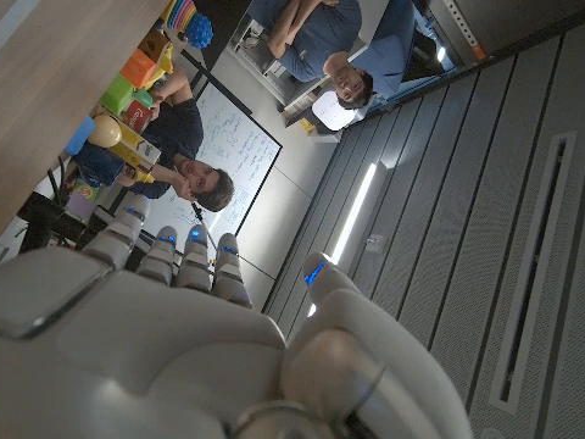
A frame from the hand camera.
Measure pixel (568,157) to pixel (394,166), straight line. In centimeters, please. Estimated: 91.0 cm.
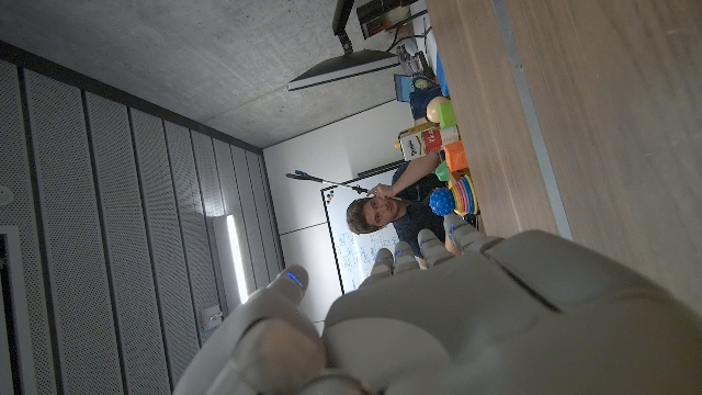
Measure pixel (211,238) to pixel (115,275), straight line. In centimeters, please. Estimated: 59.5 cm.
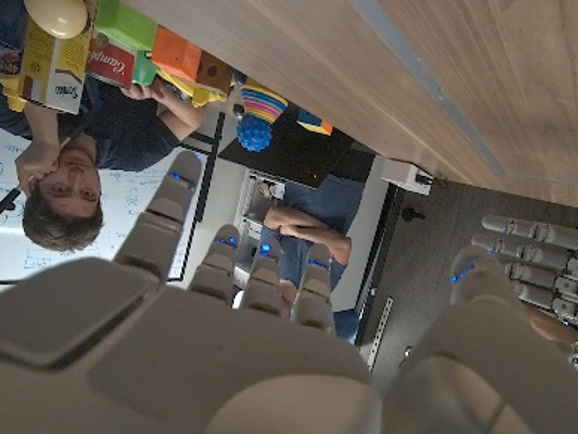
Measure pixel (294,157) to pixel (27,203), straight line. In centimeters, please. Estimated: 77.2 cm.
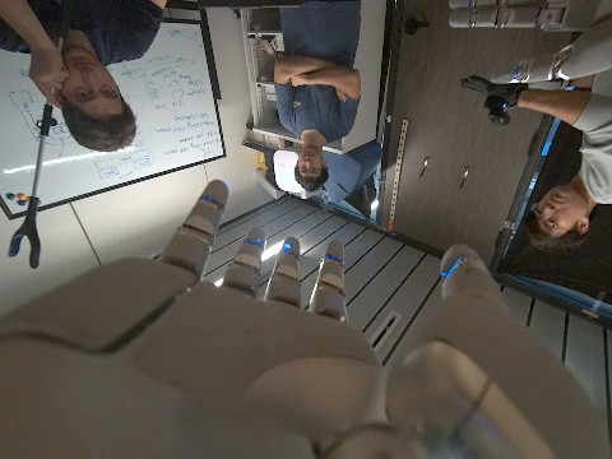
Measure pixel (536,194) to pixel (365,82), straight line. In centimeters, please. Estimated: 116.0 cm.
